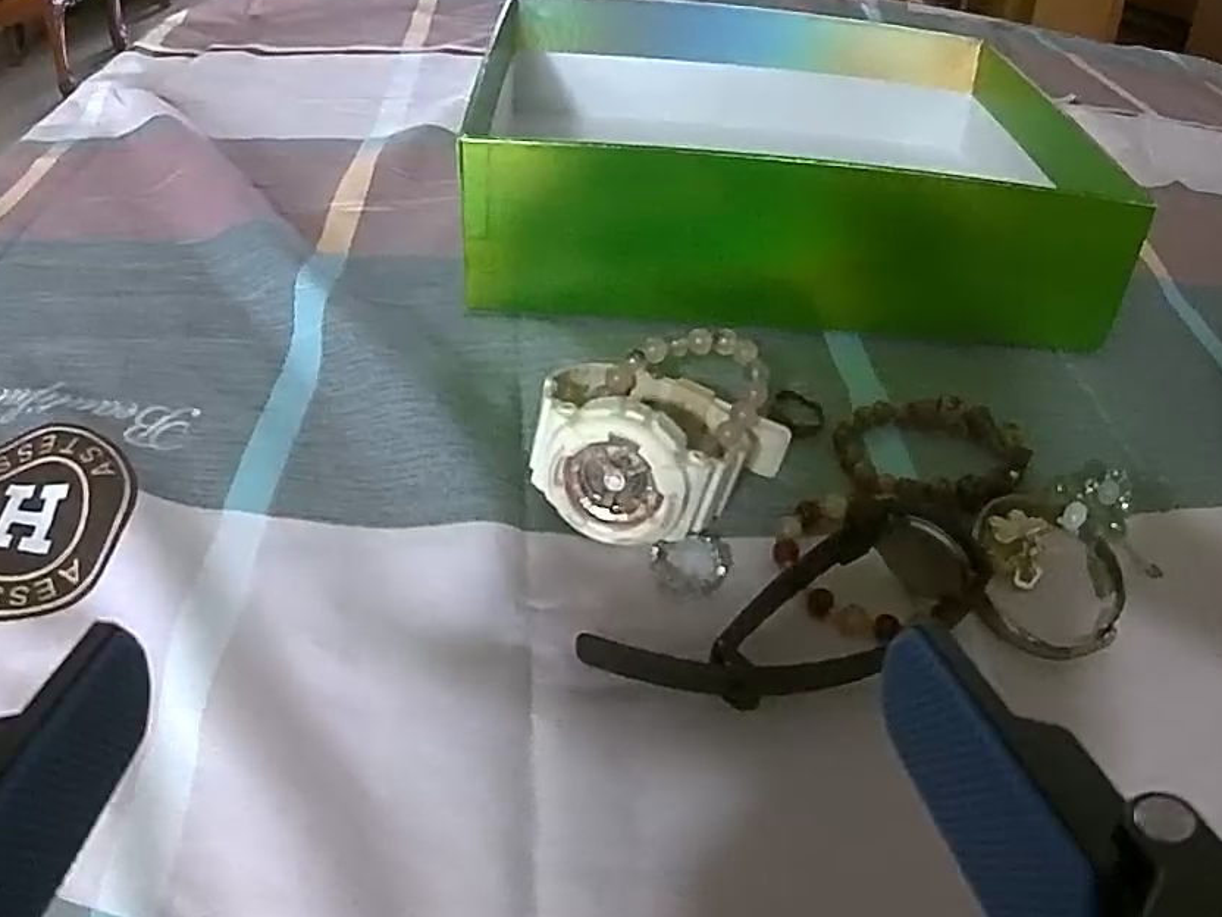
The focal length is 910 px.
Let's figure out how wide the white watch at pixel (629, 463) is. Answer: About 5.8 centimetres
quick check: the white watch at pixel (629, 463) or the green box at pixel (735, 165) closer to cam? Answer: The white watch
Work out how far the round brown logo at pixel (25, 523) is from the camera's viewpoint. Answer: About 25.7 centimetres
